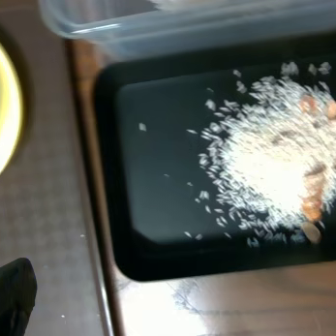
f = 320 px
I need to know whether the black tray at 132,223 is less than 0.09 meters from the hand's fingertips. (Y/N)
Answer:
N.
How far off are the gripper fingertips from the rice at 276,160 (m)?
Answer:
0.220 meters.
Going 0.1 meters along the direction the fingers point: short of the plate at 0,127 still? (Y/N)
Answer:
Y.
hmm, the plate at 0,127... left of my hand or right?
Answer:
Left.
